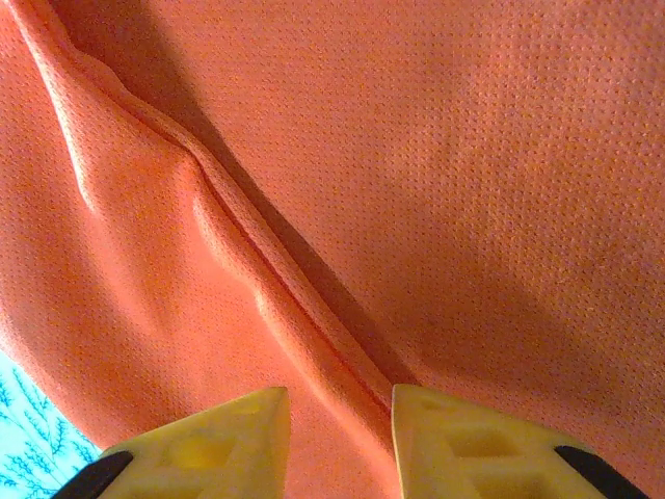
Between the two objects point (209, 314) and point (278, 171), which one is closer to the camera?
point (278, 171)

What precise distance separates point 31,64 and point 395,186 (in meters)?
0.100

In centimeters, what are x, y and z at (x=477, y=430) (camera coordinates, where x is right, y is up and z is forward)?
(2.5, -3.2, 7.1)

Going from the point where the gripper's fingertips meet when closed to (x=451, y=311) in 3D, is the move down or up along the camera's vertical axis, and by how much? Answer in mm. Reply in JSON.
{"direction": "up", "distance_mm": 21}

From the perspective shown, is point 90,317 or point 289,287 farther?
point 90,317

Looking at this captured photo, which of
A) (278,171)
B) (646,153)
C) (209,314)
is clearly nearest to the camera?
(646,153)

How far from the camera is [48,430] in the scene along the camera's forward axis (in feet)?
0.550

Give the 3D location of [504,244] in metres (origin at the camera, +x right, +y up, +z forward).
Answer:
(0.037, 0.001, 0.089)

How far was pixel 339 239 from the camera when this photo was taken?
0.099m

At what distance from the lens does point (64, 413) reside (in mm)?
132

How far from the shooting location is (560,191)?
8.2 centimetres

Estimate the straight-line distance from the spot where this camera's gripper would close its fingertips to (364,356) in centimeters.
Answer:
1.8

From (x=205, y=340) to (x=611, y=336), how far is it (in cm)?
10.7

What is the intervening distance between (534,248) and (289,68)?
0.216 ft

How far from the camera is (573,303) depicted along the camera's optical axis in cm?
8.9

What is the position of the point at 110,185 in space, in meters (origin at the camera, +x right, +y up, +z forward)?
(-0.059, 0.017, 0.105)

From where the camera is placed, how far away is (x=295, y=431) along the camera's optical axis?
0.415ft

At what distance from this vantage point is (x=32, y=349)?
12.6 cm

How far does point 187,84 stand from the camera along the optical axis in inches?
3.76

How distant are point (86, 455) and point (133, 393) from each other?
0.065 meters

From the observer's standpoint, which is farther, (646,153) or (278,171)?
(278,171)

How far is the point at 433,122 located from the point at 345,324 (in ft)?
0.180

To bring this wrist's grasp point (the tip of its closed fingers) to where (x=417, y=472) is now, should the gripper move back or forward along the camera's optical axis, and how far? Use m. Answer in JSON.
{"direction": "back", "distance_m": 0.025}

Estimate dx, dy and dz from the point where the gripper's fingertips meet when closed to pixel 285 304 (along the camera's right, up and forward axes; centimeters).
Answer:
(-1.4, 2.1, 1.3)

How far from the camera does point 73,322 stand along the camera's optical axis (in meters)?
0.127

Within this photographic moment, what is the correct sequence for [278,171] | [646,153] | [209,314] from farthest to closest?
[209,314] → [278,171] → [646,153]

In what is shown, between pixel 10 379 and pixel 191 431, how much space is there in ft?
0.464
